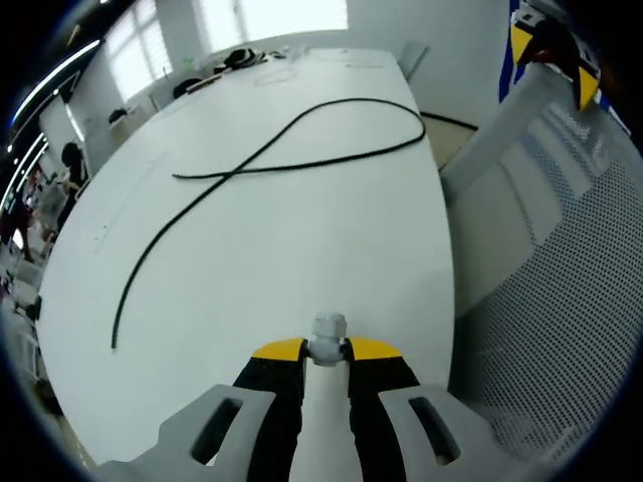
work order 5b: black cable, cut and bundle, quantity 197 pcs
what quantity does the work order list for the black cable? the work order lists 197 pcs of black cable.
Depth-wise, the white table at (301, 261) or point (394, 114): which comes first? Of the white table at (301, 261) and point (394, 114), nearest the camera position is the white table at (301, 261).
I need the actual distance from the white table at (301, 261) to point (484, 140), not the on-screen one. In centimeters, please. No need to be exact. distance from the white table at (301, 261) to point (484, 140) is roughly 26 centimetres
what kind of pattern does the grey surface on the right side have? small dots, like a perforated mesh
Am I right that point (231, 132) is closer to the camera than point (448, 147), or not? yep
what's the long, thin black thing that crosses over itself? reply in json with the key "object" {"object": "cable"}
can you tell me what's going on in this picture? a gripper with yellow-tipped fingers is holding a small whitish plastic fitting over a white table that has a black cable looped across it.
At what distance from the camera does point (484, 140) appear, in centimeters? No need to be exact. Point (484, 140) has a depth from the camera of 18 centimetres.
